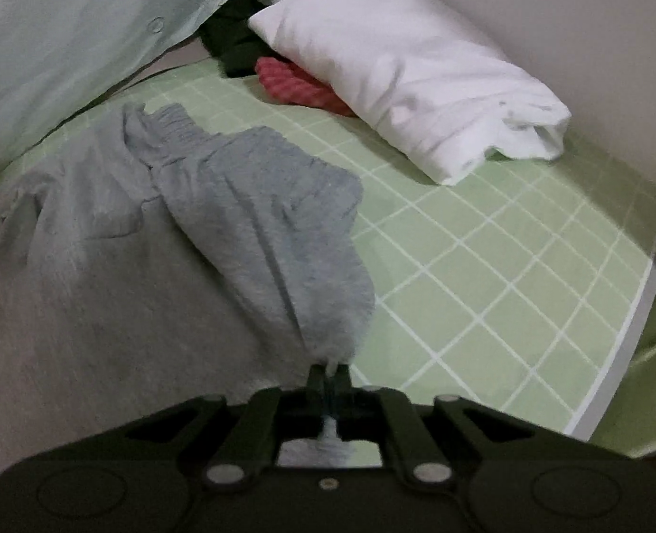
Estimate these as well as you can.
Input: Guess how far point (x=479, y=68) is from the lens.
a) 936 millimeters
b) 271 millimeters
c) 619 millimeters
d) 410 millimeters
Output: b
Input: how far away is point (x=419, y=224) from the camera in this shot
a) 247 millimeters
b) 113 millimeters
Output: a
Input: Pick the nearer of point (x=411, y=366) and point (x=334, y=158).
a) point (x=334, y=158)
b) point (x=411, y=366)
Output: b
